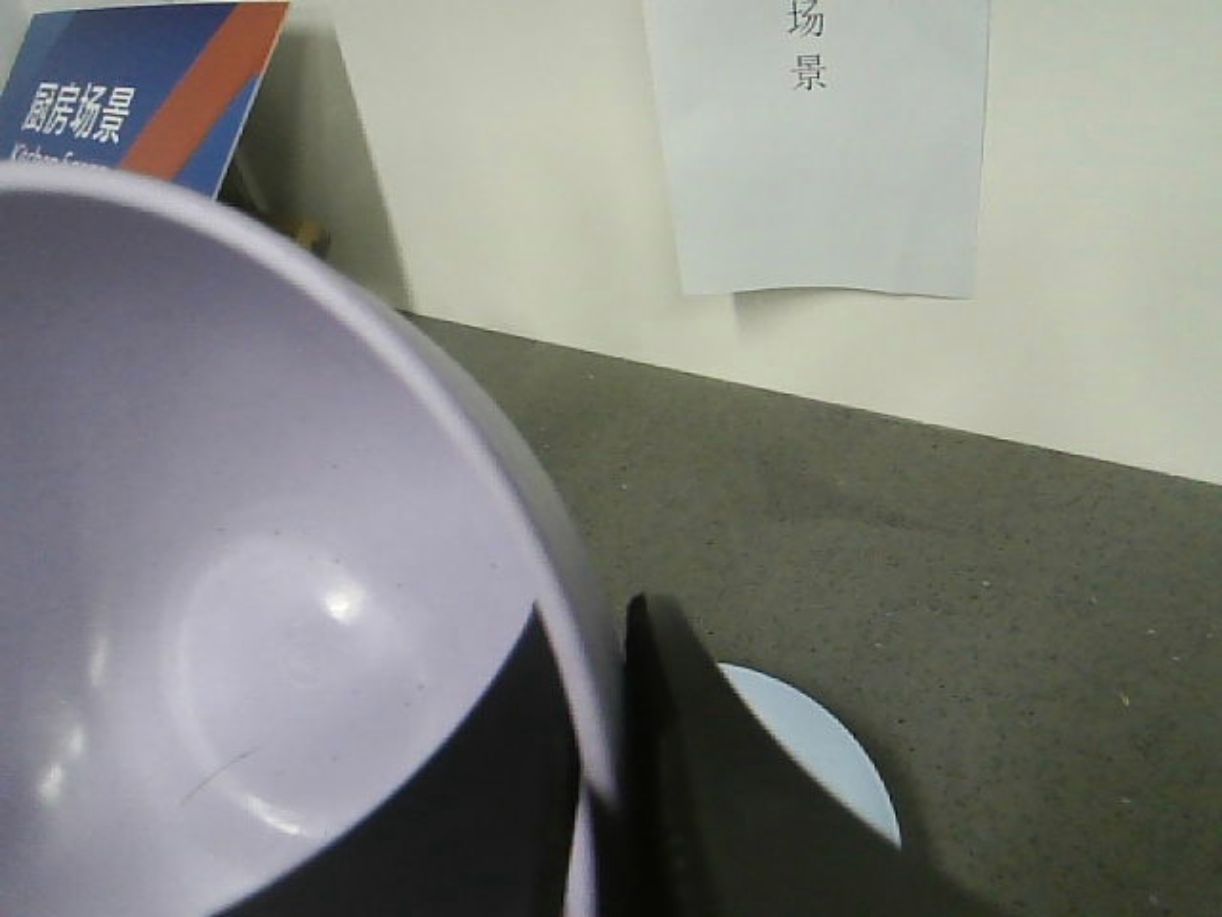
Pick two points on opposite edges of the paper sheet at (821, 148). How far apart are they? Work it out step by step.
True span ≈ 20.1 cm
Opposite edges: (663, 148), (980, 148)
Apparent span = 980 - 663 = 317 px
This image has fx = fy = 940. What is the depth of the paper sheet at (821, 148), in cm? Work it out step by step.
Distance from the camera = focal length × true span / apparent span = 940 × 20.1 / 317 = 59.6 cm
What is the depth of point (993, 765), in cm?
48.9
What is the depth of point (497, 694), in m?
0.09
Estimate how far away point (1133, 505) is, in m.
0.61
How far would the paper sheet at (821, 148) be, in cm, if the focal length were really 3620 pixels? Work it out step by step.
Distance from the camera = focal length × true span / apparent span = 3620 × 20.1 / 317 = 229.5 cm
